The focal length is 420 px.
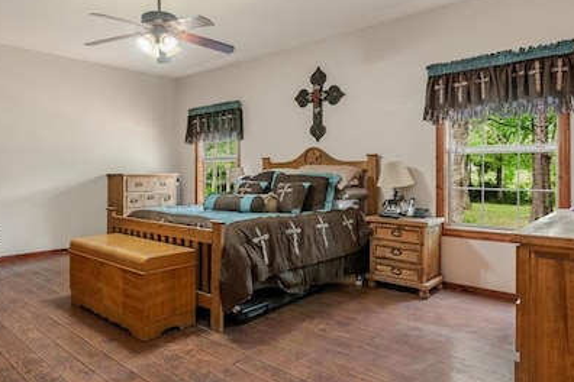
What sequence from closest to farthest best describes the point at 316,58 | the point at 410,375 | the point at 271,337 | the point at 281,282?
the point at 410,375
the point at 271,337
the point at 281,282
the point at 316,58

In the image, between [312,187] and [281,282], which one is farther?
[312,187]

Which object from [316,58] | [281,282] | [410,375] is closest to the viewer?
[410,375]

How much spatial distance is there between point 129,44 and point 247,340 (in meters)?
3.77

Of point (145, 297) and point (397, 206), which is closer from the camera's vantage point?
point (145, 297)

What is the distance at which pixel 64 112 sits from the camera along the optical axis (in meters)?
5.36

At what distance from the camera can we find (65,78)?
5350mm

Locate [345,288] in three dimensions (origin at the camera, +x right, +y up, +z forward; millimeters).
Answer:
(534, -908, 4026)

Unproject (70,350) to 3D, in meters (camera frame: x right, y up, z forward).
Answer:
(-1.32, -0.97, 2.50)

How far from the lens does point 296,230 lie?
3482mm

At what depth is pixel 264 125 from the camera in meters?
5.54

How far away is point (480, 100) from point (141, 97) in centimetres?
469

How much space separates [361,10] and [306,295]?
2730 millimetres

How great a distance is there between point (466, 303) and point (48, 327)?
10.6 feet

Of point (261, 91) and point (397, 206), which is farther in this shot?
point (261, 91)

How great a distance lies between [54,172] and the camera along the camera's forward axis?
209 inches

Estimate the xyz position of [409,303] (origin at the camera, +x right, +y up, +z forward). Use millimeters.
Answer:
(1001, -924, 3613)

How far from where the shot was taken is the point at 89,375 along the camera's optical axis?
2220 millimetres

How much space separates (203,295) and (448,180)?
8.35 ft

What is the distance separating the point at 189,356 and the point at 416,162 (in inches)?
111

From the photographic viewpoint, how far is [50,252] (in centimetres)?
530

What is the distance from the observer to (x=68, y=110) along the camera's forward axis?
541cm

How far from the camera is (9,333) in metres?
2.73
